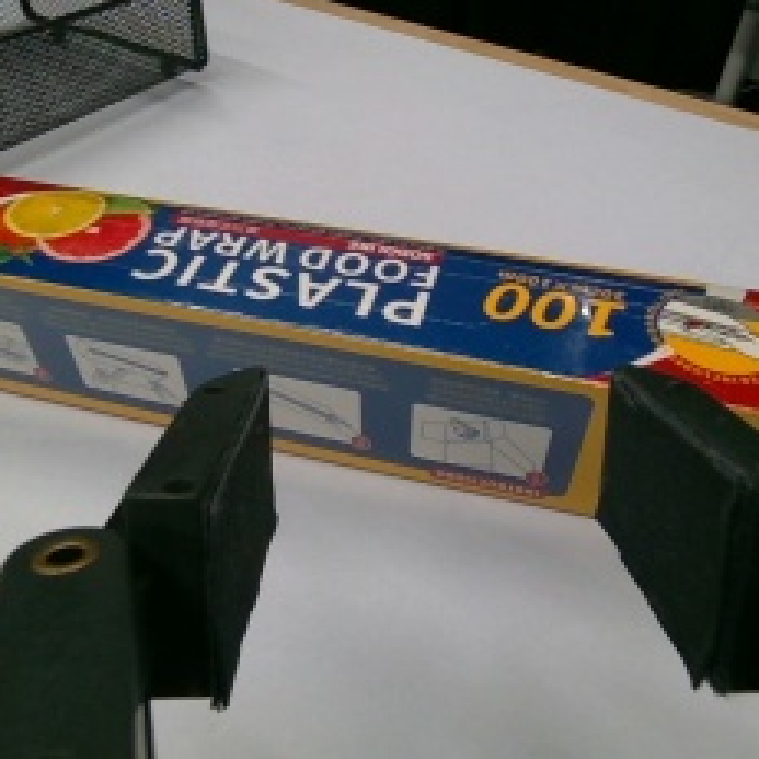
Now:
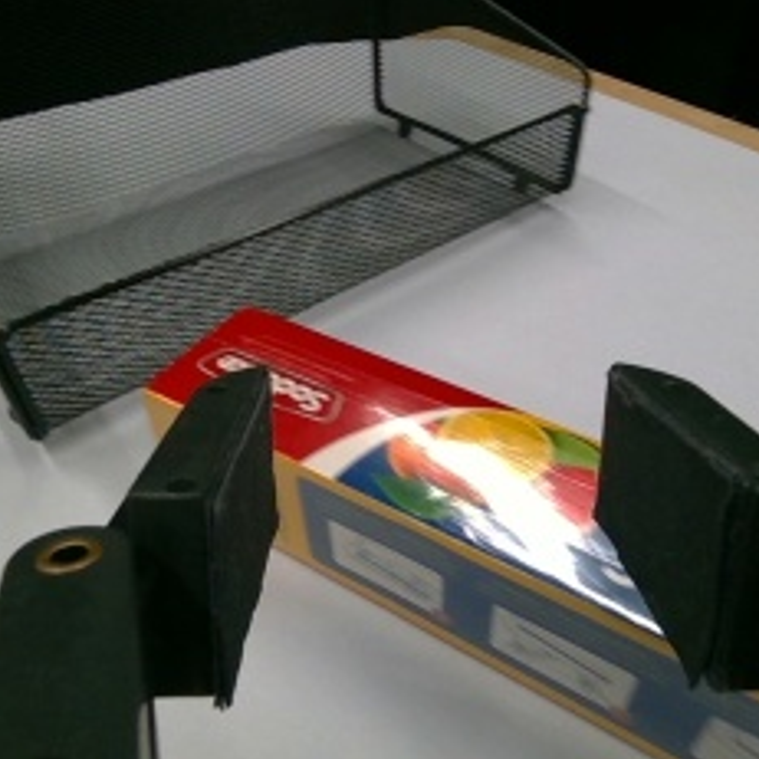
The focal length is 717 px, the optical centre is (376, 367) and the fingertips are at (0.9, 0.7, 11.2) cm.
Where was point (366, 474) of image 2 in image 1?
out of view
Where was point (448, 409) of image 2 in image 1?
[22, 194]
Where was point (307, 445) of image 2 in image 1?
out of view
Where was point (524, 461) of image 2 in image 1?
[79, 216]
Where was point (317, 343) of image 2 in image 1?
out of view
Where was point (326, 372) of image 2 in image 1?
out of view
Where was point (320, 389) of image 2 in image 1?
out of view
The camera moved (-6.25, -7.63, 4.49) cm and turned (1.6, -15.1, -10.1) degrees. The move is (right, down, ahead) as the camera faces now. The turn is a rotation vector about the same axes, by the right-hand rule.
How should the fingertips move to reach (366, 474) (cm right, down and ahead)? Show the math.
In image 1: out of view, so can't triangulate
Depth ~ 19.5 cm
Right of the camera = (x - centre x) * depth / focal length = (366 - 376) * 19.5 / 717 = -0.3 cm
Down from the camera = (y - centre y) * depth / focal length = (474 - 367) * 19.5 / 717 = 2.9 cm
Offset = (right, down, depth) - fingertips = (-0.3, 2.9, 19.5) - (0.9, 0.7, 11.2) = (-1.2, 2.2, 8.3) cm
Would the fingertips close on that exact spot? no
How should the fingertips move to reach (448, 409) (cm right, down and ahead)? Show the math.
In image 1: (22, 194)
Lens distortion: small
Without the rotation = (22, 194) rotated by (-1.6, 15.1, 10.1) degrees = (265, 190)
Parallax in y = 190 - 409 = -219 px
Pixels from centre = 190 - 367 = -177 px
Depth = (focal length * move down - pixels from centre * move ahead) / parallax = (717 * (-7.63) - (-177) * 4.49) / (-219) = (-5470.71 - (-794.73)) / (-219) = -4675.98 / (-219) = 21.4 cm
Right of the camera = (x - centre x) * depth / focal length = (448 - 376) * 21.4 / 717 = 2.1 cm
Down from the camera = (y - centre y) * depth / focal length = (409 - 367) * 21.4 / 717 = 1.3 cm
Offset = (right, down, depth) - fingertips = (2.1, 1.3, 21.4) - (0.9, 0.7, 11.2) = (1.2, 0.6, 10.2) cm
Would the fingertips close on that exact spot? no
